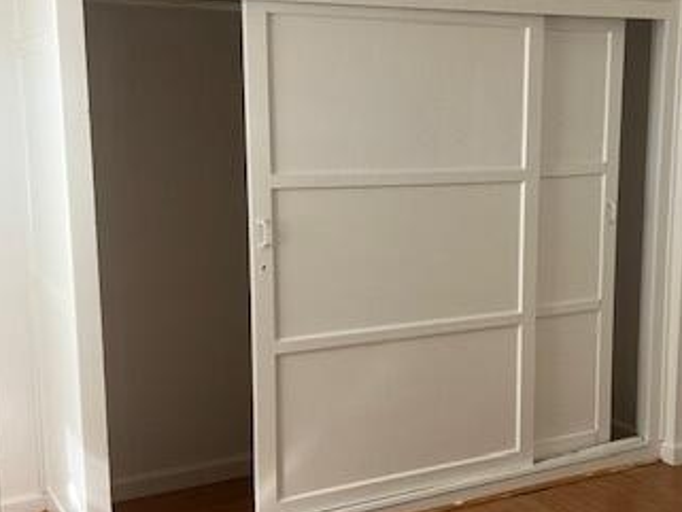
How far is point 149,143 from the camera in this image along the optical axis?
394 centimetres

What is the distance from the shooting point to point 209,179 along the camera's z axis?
4.07m

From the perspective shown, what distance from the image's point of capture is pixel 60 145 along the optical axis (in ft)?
9.05

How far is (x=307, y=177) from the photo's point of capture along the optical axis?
3.03 metres

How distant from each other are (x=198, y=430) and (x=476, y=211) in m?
1.66

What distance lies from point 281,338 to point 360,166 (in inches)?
23.2

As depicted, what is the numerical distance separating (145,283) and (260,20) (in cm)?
148

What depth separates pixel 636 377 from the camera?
13.1 ft

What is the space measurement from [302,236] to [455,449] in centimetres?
97

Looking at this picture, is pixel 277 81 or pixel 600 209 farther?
pixel 600 209

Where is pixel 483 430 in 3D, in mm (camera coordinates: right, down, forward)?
(507, 621, 3466)

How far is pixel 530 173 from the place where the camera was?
3371mm

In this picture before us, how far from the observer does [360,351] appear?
321 centimetres

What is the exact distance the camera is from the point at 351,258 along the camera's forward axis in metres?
3.14

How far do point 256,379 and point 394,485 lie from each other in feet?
2.12

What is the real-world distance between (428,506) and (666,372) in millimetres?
1122

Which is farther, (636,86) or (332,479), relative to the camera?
(636,86)

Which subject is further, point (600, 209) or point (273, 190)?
point (600, 209)

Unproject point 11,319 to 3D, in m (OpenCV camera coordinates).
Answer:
(-1.09, 0.21, 3.40)

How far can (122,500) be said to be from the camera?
13.5ft

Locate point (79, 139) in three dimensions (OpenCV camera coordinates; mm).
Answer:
(-693, -311, 2723)
